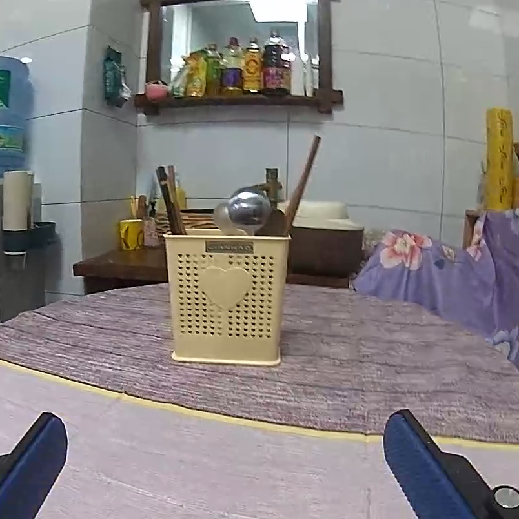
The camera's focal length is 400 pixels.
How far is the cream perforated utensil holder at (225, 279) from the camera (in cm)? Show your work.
Real size ≈ 13.0 cm
Edges: (171, 294), (282, 300)
Apparent size = √((282 - 171)² + (300 - 294)²) = 111 px
Depth = focal length · real size / apparent size = 400 · 13.0 / 111 = 46.8 cm
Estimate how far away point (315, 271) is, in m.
1.00
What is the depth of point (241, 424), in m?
0.36
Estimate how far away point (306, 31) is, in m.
1.24
